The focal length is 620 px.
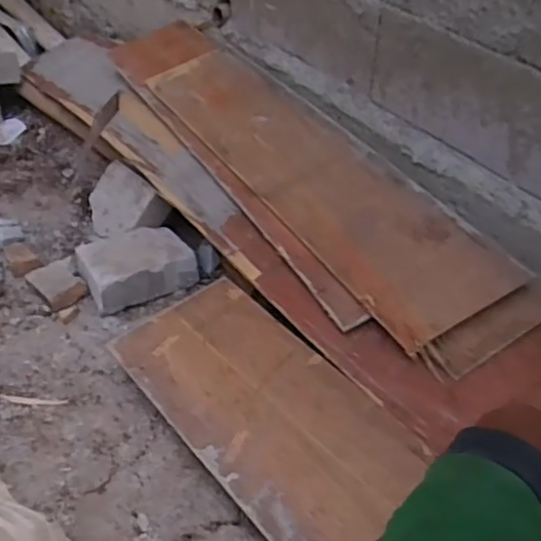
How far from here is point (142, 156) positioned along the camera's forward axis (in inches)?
55.25

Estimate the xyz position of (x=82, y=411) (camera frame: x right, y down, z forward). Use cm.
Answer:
(-31.4, 23.5, 100.3)

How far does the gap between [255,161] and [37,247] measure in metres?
0.57

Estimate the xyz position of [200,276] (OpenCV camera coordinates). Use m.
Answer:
(-0.149, 0.014, 1.302)

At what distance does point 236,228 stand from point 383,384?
43.2 cm

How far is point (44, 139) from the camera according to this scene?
1.91 meters

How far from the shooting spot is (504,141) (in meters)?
1.10

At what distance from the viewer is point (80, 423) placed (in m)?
0.98

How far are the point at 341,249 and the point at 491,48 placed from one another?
1.347ft

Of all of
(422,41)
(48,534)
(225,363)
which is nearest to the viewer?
(48,534)

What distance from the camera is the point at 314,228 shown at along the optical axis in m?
1.15

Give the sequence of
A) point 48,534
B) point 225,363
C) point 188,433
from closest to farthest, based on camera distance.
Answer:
point 48,534 → point 188,433 → point 225,363

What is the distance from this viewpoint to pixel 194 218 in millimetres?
1238

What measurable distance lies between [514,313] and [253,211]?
498 mm

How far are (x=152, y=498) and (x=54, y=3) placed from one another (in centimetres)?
229.6

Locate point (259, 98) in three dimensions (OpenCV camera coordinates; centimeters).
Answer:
(-2.8, -40.0, 145.7)

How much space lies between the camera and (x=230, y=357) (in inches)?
39.44

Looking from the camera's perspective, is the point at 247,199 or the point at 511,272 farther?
the point at 247,199

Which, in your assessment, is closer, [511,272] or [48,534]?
[48,534]

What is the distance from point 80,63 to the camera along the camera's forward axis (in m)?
1.92

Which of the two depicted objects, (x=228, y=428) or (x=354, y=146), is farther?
(x=354, y=146)

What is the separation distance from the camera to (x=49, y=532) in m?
0.76

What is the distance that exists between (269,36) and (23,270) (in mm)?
818
